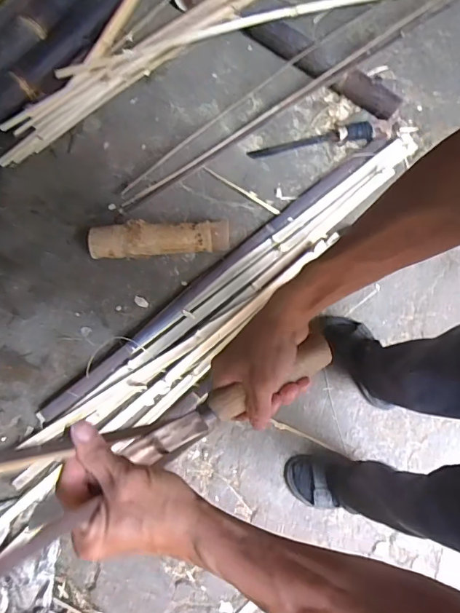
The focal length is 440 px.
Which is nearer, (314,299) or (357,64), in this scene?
(314,299)

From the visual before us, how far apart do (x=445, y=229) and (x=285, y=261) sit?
802mm

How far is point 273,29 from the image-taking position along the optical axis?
4.147 ft

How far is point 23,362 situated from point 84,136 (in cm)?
62.4

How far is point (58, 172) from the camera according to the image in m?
1.166

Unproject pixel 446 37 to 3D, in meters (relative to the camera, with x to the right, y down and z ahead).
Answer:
(0.666, -0.827, 1.347)

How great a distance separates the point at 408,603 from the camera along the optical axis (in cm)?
24.6

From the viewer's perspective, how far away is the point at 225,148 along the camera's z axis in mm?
1195

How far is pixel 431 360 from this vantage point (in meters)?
0.693

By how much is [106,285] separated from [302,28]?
36.95 inches

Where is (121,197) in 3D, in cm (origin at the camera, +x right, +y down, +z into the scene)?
(-28.5, -28.5, 114.8)

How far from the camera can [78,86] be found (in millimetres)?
1188

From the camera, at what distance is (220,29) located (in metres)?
1.217

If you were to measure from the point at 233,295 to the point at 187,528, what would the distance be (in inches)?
32.47

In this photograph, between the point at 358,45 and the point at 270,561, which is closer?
the point at 270,561

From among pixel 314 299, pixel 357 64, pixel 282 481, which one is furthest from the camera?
pixel 357 64

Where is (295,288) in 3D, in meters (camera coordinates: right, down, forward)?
(0.052, -0.014, 0.346)

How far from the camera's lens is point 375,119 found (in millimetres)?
1226

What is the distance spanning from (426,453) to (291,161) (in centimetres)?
82.2

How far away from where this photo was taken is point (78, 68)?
117.9 centimetres

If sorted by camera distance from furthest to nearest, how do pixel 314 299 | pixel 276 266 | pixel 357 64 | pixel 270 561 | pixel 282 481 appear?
1. pixel 357 64
2. pixel 276 266
3. pixel 282 481
4. pixel 314 299
5. pixel 270 561

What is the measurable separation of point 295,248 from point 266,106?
1.508ft

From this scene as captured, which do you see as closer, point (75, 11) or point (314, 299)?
point (314, 299)
